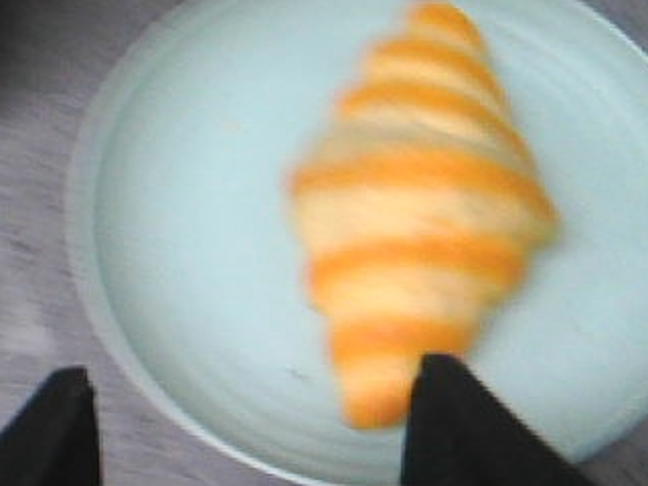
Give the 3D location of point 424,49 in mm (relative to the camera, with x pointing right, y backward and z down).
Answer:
(34, -334, -65)

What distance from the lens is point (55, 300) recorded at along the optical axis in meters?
0.33

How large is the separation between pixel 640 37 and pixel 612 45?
40 millimetres

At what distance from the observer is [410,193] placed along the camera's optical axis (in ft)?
0.96

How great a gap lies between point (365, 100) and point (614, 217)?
93mm

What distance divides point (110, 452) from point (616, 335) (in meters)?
0.16

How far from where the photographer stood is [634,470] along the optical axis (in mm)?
306

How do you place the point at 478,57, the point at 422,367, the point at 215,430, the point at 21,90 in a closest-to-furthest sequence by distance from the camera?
the point at 422,367 → the point at 215,430 → the point at 478,57 → the point at 21,90

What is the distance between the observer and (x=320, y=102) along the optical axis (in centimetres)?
36.3

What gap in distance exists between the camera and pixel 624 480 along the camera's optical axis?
304 millimetres

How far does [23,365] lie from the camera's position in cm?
31.5

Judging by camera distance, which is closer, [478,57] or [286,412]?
[286,412]

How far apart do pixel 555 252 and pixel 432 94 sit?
68 mm

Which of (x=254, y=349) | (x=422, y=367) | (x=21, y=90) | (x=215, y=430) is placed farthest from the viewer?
(x=21, y=90)

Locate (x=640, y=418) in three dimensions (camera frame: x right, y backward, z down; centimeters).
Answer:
(9.4, -31.0, 5.2)

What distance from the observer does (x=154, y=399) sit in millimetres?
285

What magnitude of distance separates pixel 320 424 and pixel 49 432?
0.705 feet

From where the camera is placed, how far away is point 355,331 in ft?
0.96

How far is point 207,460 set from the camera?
303mm

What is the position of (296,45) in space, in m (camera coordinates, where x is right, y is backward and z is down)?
(-0.010, -0.373, -0.075)

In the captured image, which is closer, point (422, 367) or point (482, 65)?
point (422, 367)

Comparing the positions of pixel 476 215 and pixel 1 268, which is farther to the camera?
pixel 1 268

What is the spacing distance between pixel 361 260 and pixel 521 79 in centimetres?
11.5
